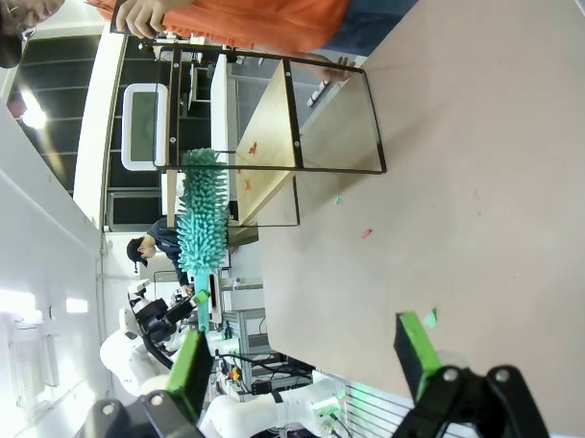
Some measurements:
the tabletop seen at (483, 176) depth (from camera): 363 mm.
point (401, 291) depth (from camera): 517 mm.
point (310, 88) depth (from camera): 2125 mm.
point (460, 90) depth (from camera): 383 mm.
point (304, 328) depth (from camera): 901 mm.
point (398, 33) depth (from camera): 485 mm.
